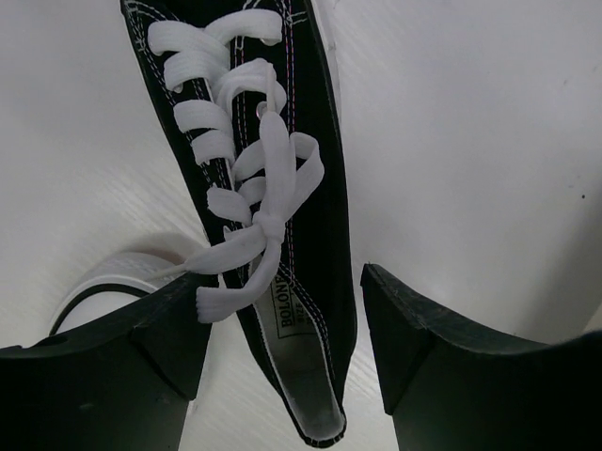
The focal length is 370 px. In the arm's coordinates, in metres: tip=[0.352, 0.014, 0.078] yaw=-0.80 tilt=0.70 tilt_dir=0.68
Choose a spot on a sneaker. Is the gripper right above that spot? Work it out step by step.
Sneaker: pixel (235, 69)
Spot straight below the gripper: (288, 265)
Gap right in the image ≈ -0.019 m
Gap up in the image ≈ 0.078 m
Image right, in the arm's axes = (cos(yaw), sin(yaw)) = (cos(-0.80), sin(-0.80)) = (0.697, -0.717)
Image up, in the arm's axes = (-sin(yaw), cos(yaw)) = (0.717, 0.697)
Move = gap right · image right + gap up · image up = -0.019 · (0.697, -0.717) + 0.078 · (0.717, 0.697) = (0.043, 0.068) m
Target = tip + move = (0.352, 0.014) + (0.043, 0.068) = (0.395, 0.082) m
Distance to move = √(0.043² + 0.068²) = 0.080 m
Lined up (within 0.02 m)? 0.080 ≥ 0.02, so no
